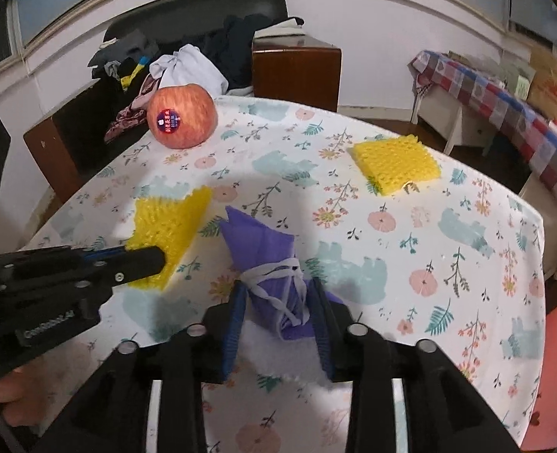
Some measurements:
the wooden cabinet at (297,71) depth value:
39.0 cm
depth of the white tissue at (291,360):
11.5 cm
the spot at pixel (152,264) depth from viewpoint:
13.1 cm
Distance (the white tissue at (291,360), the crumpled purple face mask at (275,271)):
5.1 cm
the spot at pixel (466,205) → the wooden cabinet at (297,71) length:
38.3 cm
